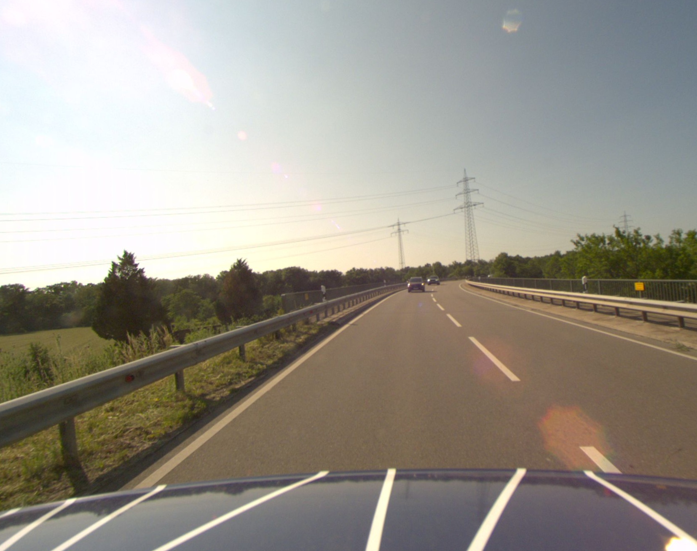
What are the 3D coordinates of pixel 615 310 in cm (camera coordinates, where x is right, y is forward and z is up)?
(745, 987, -96)

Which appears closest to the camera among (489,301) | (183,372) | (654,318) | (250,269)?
(183,372)

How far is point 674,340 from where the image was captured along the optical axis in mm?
7431

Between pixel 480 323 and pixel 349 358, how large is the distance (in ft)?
20.6

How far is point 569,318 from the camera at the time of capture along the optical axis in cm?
1208

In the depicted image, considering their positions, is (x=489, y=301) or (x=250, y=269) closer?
(x=489, y=301)

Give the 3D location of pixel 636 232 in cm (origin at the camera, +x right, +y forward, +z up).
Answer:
(1919, 2345, 284)

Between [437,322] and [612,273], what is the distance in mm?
22123

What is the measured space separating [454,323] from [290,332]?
560 centimetres

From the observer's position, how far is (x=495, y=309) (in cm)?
1692

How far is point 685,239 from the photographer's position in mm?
22885

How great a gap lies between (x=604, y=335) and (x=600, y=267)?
21324mm

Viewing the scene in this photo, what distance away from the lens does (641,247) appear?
24.1 m

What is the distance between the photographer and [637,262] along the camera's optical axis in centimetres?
2372

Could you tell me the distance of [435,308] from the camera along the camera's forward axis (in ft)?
61.1

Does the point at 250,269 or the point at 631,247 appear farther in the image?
the point at 250,269

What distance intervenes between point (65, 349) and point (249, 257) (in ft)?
106

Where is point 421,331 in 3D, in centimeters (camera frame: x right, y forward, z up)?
(217, 1099, -165)

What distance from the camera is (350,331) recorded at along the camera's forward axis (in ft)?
38.5

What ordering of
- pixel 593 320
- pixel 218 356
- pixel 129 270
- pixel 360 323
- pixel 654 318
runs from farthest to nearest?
pixel 129 270, pixel 360 323, pixel 593 320, pixel 654 318, pixel 218 356

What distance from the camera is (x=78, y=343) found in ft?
248

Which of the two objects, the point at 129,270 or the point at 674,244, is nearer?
the point at 674,244

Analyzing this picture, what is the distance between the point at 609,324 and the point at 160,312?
58.0 m
